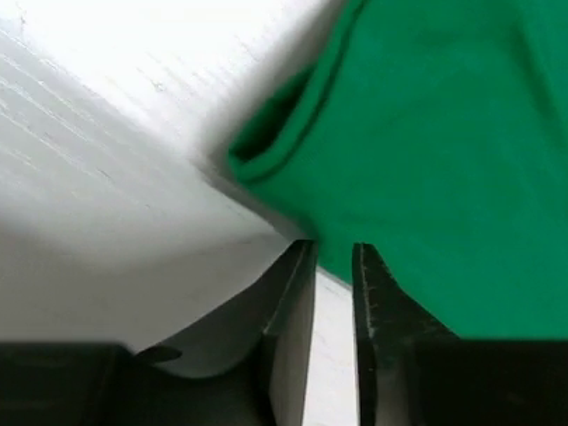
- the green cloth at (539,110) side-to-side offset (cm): right: 7.8
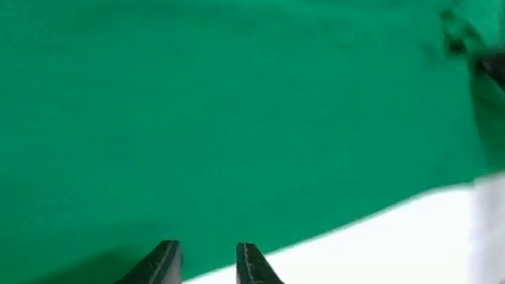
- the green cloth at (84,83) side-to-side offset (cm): left: 3.9
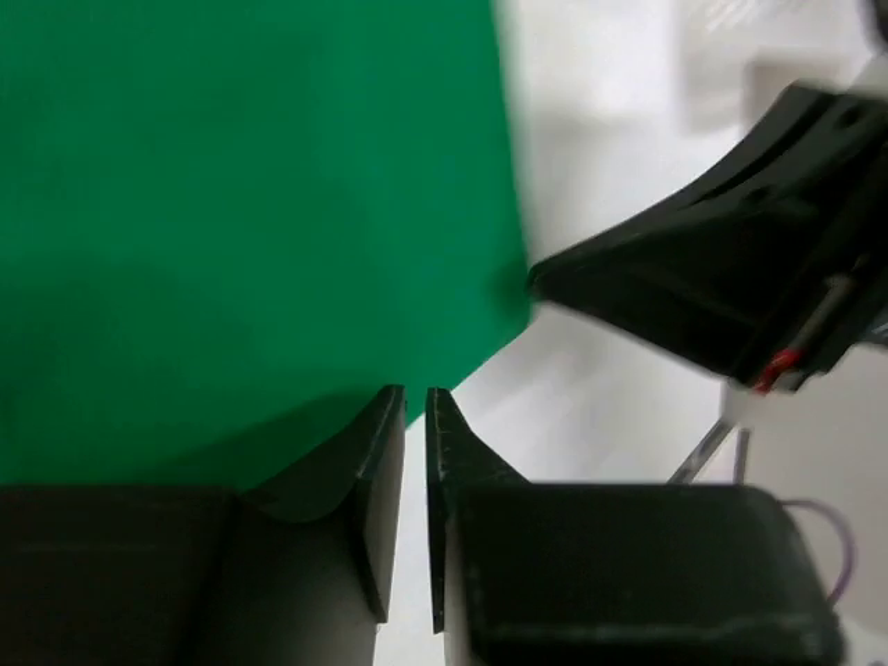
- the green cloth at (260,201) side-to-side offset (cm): left: 4.3
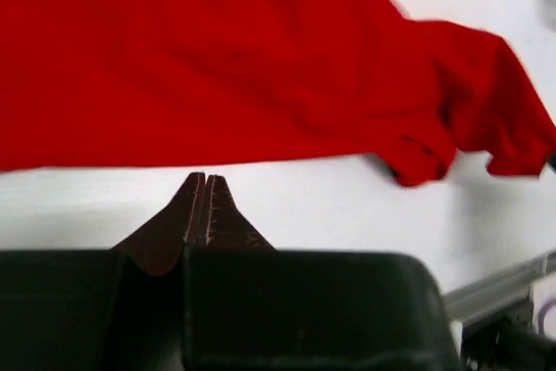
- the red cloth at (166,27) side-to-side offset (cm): left: 2.7
